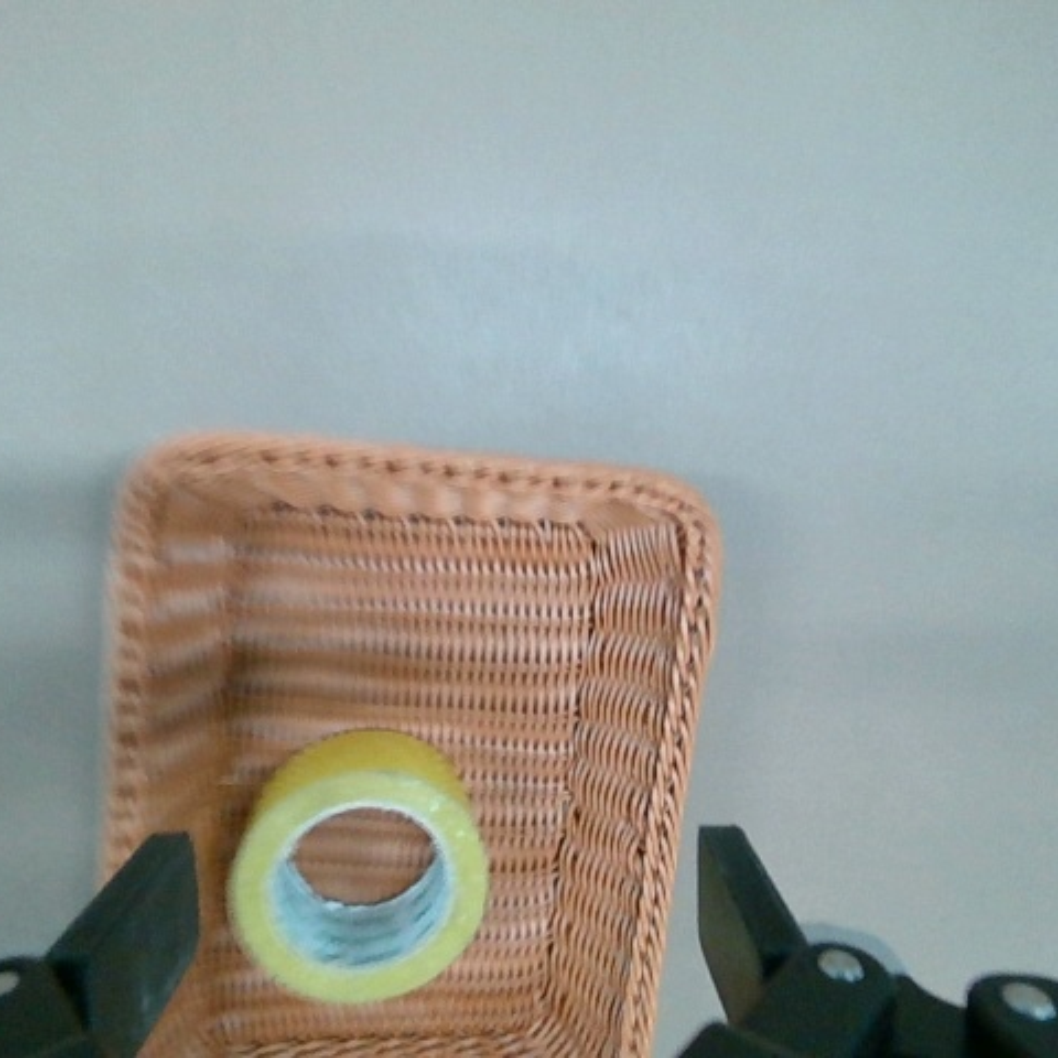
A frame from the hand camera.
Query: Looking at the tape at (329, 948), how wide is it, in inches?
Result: 4.4 in
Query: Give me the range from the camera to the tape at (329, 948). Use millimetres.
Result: 387 mm
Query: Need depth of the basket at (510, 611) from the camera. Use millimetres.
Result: 406 mm
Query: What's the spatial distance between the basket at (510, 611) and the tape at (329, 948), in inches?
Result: 6.9 in
